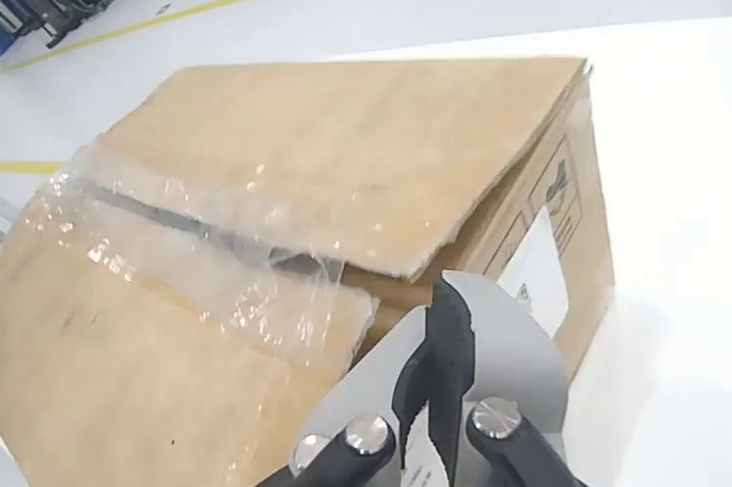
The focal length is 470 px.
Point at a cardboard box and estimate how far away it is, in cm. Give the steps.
Location: (134, 412)
Edge pixels: (20, 463), (586, 78)
Size in the image = sqrt((586 - 20)**2 + (463 - 78)**2) = 685 px
Physical size ~ 27.2 cm
Distance = focal length * physical size / size in the image = 470 * 27.2 / 685 = 18.7 cm
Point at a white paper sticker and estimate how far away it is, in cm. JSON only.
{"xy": [531, 275], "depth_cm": 18.5}
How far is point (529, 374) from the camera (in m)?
0.10
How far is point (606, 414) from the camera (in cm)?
26.6
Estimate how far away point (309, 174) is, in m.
0.19
